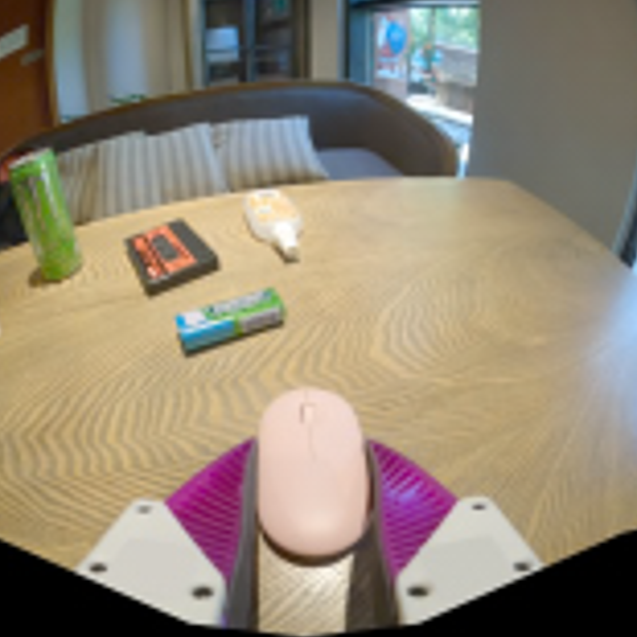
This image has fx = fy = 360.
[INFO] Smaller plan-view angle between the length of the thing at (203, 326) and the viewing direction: 60°
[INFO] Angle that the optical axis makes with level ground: 41°
